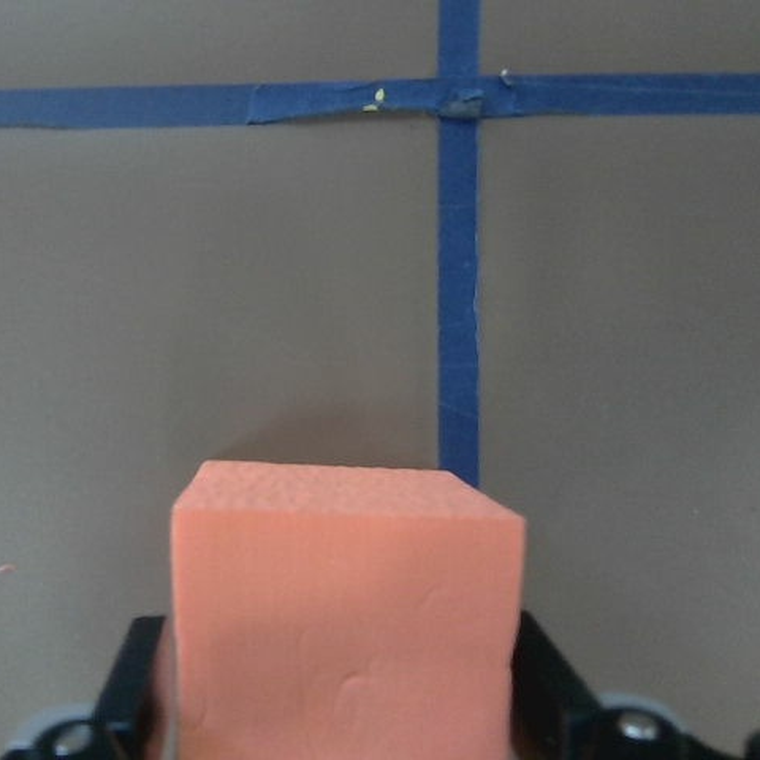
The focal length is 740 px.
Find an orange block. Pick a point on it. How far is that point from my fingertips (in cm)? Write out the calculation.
Where the fingertips would meet: at (328, 647), depth ≈ 16.0 cm
Orange block: at (345, 608), depth ≈ 11.9 cm
Ahead = object depth − fingertip depth = 11.9 − 16.0 = -4.1 cm
Right of the fingertips ≈ 0.0 cm
Down from the fingertips ≈ -2.1 cm
Total distance = √(ahead² + right² + down²) = √((-4.1)² + 0.0² + (-2.1)²) = 4.6 cm
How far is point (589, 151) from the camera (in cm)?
17.7
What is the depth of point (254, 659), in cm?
11.9
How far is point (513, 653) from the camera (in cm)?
13.2
